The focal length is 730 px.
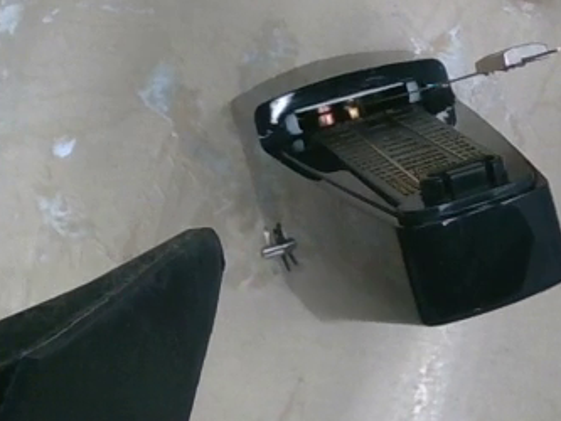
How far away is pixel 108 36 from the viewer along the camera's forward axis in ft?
1.13

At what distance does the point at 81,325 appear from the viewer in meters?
0.10

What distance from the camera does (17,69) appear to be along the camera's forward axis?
343mm

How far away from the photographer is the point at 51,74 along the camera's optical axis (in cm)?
34.4

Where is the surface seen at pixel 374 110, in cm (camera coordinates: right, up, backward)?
(3.6, 3.8, -27.6)

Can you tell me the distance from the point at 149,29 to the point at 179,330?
0.783ft

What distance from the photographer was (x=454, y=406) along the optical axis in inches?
14.71

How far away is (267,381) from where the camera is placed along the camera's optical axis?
366 millimetres

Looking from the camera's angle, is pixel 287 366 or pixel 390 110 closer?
pixel 390 110

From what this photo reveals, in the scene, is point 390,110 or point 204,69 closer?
point 390,110

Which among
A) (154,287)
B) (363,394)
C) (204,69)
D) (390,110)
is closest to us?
(154,287)

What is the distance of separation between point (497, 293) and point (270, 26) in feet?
0.71

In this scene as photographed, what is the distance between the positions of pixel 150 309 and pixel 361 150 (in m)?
0.12

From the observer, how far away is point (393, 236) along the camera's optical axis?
0.546 ft

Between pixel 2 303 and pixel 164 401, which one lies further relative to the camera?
pixel 2 303

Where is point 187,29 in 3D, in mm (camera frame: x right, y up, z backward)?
(-41, 83, -345)

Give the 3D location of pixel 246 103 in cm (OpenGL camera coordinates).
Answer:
(-1.4, 5.0, -35.0)

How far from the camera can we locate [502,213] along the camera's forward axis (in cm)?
16.2

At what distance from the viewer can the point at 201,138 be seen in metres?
0.35

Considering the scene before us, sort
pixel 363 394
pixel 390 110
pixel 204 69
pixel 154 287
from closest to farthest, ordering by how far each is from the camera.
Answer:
pixel 154 287 → pixel 390 110 → pixel 204 69 → pixel 363 394

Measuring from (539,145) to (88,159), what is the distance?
0.22 meters

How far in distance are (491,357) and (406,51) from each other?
0.535 ft

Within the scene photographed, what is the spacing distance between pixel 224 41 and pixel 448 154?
0.591 ft
